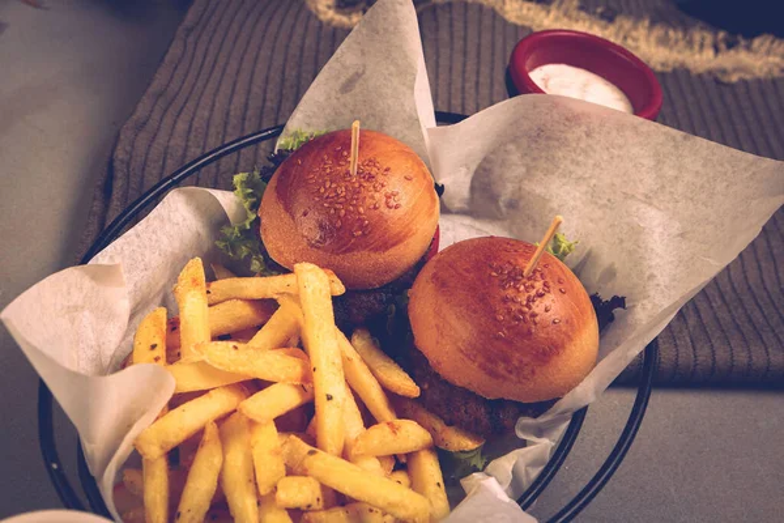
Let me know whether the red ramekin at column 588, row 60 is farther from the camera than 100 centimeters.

no

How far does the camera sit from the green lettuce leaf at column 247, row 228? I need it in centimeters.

38.2

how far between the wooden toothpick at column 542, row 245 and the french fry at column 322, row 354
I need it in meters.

0.088

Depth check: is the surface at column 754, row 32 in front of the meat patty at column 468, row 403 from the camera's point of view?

no

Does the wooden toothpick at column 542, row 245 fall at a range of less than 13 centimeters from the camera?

no

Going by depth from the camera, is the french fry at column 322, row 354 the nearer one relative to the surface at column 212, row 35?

yes

